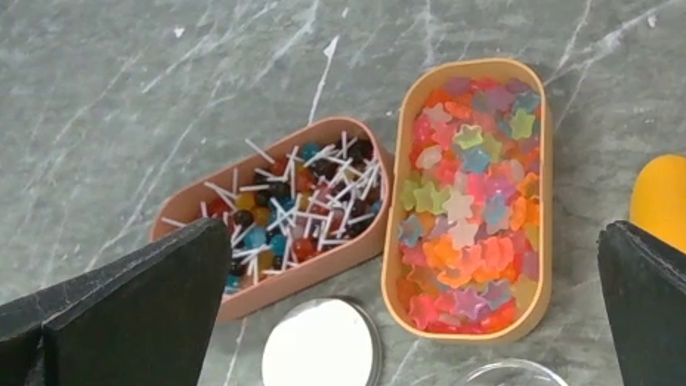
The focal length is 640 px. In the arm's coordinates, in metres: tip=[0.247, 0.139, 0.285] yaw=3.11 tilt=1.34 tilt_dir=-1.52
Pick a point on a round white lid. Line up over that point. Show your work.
Round white lid: at (318, 361)
Spot straight below the gripper: (585, 378)
Offset right in the image ≈ -0.174 m
Offset up in the image ≈ 0.016 m
Image right, in the arm's axes = (cos(yaw), sin(yaw)) = (cos(3.11), sin(3.11)) = (-1.000, 0.032)
Image up, in the arm's axes = (-sin(yaw), cos(yaw)) = (-0.032, -1.000)
Move = offset right · image right + offset up · image up = -0.174 · (-1.000, 0.032) + 0.016 · (-0.032, -1.000) = (0.173, -0.022) m
Target = tip + move = (0.247, 0.139) + (0.173, -0.022) = (0.420, 0.117) m
Distance to move = √(0.173² + (-0.022)²) = 0.174 m
Lined up to begin with (within 0.02 m)? 0.174 ≥ 0.02, so no
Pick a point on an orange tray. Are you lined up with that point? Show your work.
Orange tray: at (275, 287)
Spot straight below the gripper: (585, 378)
Offset right in the image ≈ -0.199 m
Offset up in the image ≈ 0.063 m
Image right, in the arm's axes = (cos(yaw), sin(yaw)) = (cos(3.11), sin(3.11)) = (-1.000, 0.032)
Image up, in the arm's axes = (-sin(yaw), cos(yaw)) = (-0.032, -1.000)
Move = offset right · image right + offset up · image up = -0.199 · (-1.000, 0.032) + 0.063 · (-0.032, -1.000) = (0.197, -0.069) m
Target = tip + move = (0.247, 0.139) + (0.197, -0.069) = (0.444, 0.070) m
Distance to move = √(0.197² + (-0.069)²) = 0.209 m
Lined up (within 0.02 m)? 0.209 ≥ 0.02, so no
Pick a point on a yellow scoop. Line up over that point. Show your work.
Yellow scoop: at (676, 200)
Spot straight below the gripper: (585, 378)
Offset right in the image ≈ 0.067 m
Offset up in the image ≈ 0.097 m
Image right, in the arm's axes = (cos(yaw), sin(yaw)) = (cos(3.11), sin(3.11)) = (-1.000, 0.032)
Image up, in the arm's axes = (-sin(yaw), cos(yaw)) = (-0.032, -1.000)
Move = offset right · image right + offset up · image up = 0.067 · (-1.000, 0.032) + 0.097 · (-0.032, -1.000) = (-0.070, -0.095) m
Target = tip + move = (0.247, 0.139) + (-0.070, -0.095) = (0.177, 0.044) m
Distance to move = √((-0.070)² + (-0.095)²) = 0.118 m
Lined up to begin with (within 0.02 m)? 0.118 ≥ 0.02, so no
